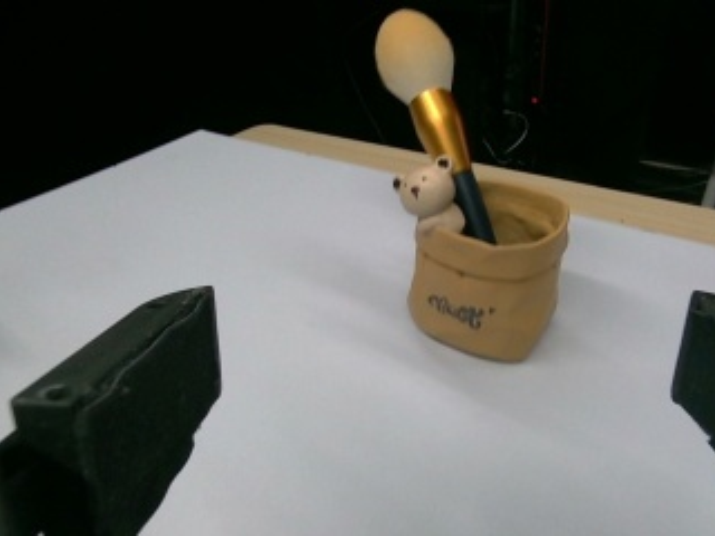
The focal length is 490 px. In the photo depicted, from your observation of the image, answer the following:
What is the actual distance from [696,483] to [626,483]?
0.027 m

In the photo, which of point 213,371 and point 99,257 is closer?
point 213,371

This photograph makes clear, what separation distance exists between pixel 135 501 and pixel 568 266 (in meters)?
0.307

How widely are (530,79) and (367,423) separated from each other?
1.696 metres

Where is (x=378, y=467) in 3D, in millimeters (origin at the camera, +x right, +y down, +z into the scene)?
(10, 91, 220)

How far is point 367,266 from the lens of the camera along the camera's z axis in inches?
13.86

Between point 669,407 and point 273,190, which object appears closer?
point 669,407

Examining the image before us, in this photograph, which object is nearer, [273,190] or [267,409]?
[267,409]

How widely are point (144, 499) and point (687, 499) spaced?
207 millimetres

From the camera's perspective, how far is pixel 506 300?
0.233m

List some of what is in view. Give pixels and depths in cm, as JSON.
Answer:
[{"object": "makeup brush", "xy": [427, 77], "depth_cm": 26.3}, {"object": "small tan bag-shaped holder", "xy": [488, 273], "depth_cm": 22.7}]

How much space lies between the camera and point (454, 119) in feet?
0.830

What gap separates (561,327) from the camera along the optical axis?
273 mm

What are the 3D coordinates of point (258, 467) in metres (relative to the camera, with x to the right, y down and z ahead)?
(-0.046, 0.094, 0.232)

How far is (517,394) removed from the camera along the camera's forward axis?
24.0 cm

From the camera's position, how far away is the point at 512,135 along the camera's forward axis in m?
1.648

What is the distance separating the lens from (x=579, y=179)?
1.614 meters

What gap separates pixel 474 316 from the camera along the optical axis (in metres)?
0.245
